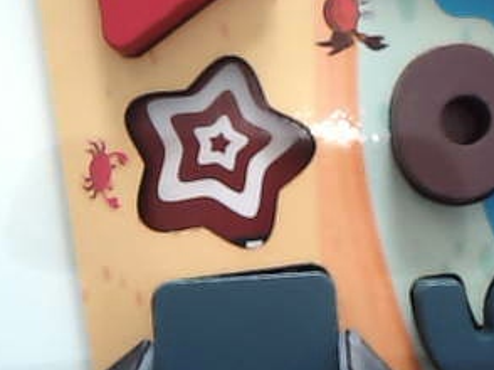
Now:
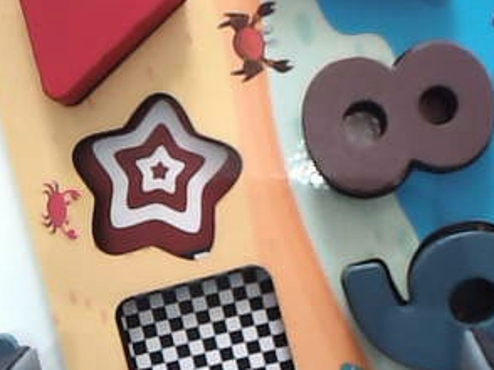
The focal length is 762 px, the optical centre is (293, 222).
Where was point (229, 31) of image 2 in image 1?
out of view
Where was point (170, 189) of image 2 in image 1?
[229, 165]
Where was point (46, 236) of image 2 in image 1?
[84, 200]
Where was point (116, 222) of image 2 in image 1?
[164, 195]
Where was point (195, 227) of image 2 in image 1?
[252, 212]
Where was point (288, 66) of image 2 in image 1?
[382, 44]
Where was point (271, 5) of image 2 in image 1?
out of view
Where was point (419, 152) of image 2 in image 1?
out of view
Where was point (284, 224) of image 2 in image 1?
[354, 222]
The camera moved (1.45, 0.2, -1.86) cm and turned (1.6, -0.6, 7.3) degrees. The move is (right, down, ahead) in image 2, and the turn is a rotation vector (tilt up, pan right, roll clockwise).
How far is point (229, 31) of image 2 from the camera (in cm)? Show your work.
Same point in image 1: out of view, so can't triangulate
Depth: about 15.5 cm
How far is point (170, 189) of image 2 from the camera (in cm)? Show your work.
Same point in image 1: (229, 165)
Lens distortion: small
Without the rotation = (229, 165) rotated by (-1.6, 0.6, -7.3) degrees = (232, 194)
Disparity in x = 232 - 170 = 62 px
Pixels from centre = 232 - 293 = -61 px
Depth = (focal length * move right - pixels from centre * move ahead) / disparity = (762 * 1.45 - (-61) * (-1.86)) / 62 = (1104.9 - 113.46) / 62 = 991.44 / 62 = 16.0 cm
